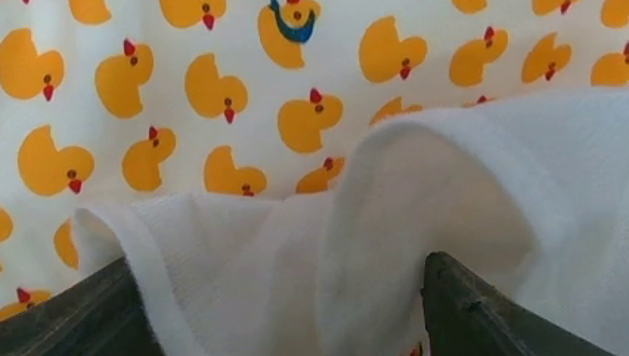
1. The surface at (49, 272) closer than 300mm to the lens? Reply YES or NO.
YES
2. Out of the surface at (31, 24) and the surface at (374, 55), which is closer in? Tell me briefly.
The surface at (31, 24) is nearer the lens.
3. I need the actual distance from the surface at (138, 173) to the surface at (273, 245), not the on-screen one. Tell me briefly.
I'd say 35mm.
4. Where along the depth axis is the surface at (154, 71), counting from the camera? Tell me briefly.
It's about 143mm away.
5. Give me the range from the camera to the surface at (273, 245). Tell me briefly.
Roughly 147mm from the viewpoint.
